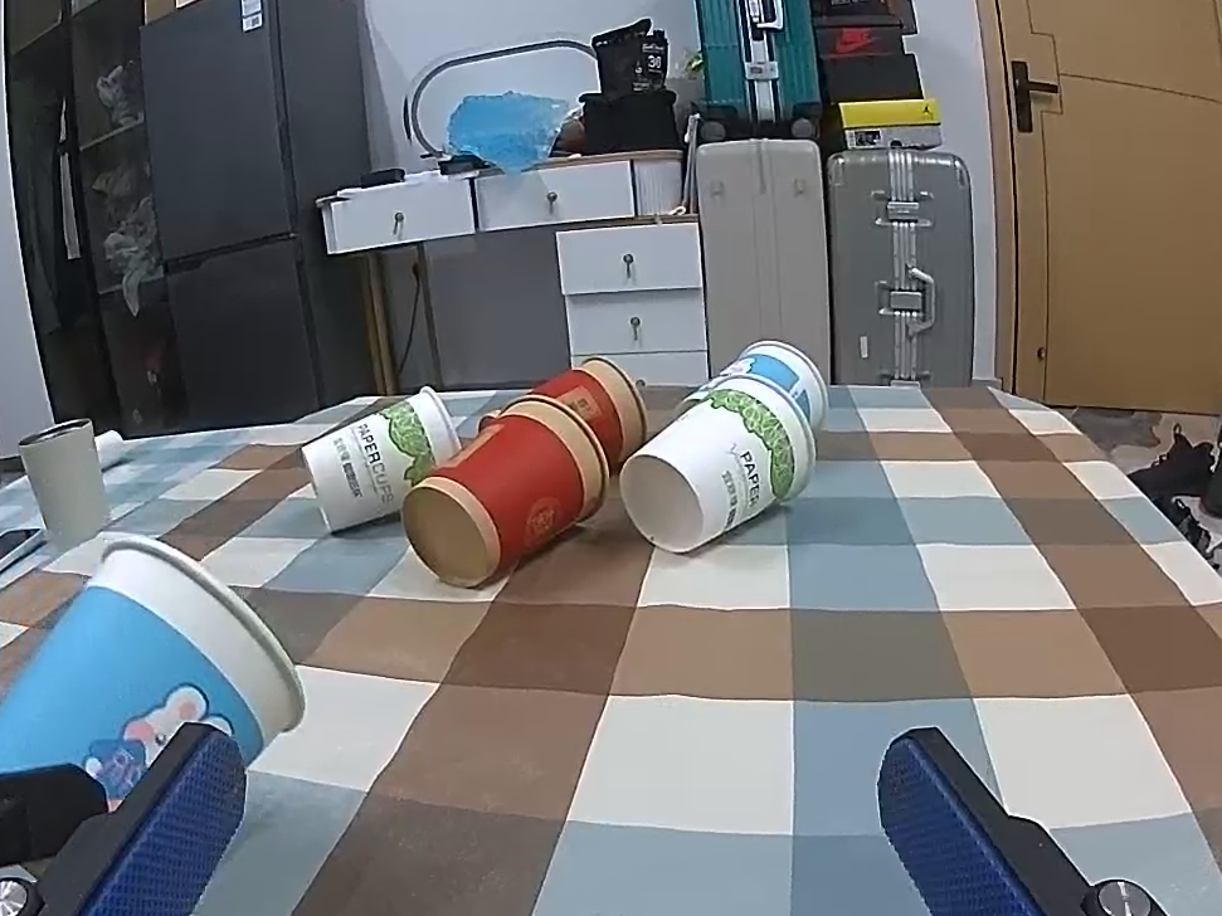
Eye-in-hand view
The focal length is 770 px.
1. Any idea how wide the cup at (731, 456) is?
~6.1 cm
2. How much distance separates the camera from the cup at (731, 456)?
~35.6 cm
